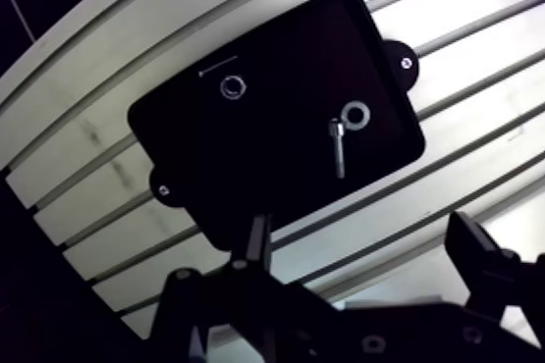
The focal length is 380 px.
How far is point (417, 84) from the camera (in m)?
0.291
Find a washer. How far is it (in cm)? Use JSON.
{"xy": [354, 115], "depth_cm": 29.0}
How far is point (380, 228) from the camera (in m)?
0.344
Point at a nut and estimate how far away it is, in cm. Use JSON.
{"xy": [235, 86], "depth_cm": 27.3}
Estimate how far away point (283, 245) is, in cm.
34.6
